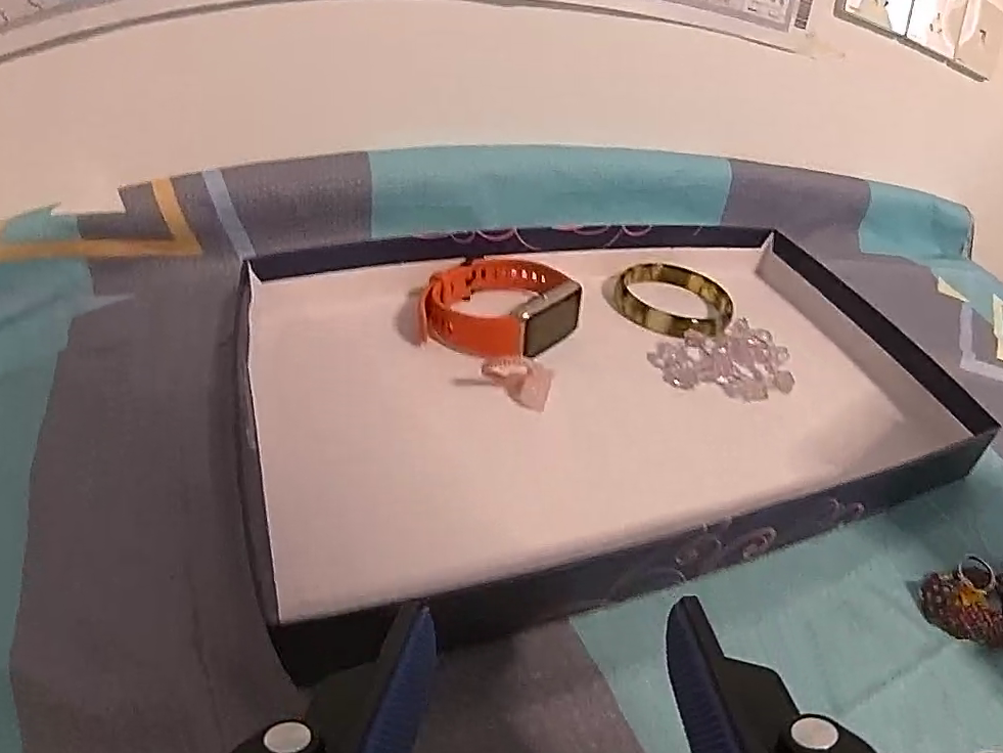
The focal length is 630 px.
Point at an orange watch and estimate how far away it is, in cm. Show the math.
Position in the image: (546, 319)
Edge pixels: (419, 307), (580, 307)
Size in pixels = 580 - 419 = 161 px
True size ≈ 6.8 cm
Distance from the camera = focal length * true size / size in pixels = 630 * 6.8 / 161 = 26.6 cm
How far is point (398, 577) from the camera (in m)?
0.175
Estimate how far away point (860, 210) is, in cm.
47.7
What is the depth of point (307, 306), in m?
0.260
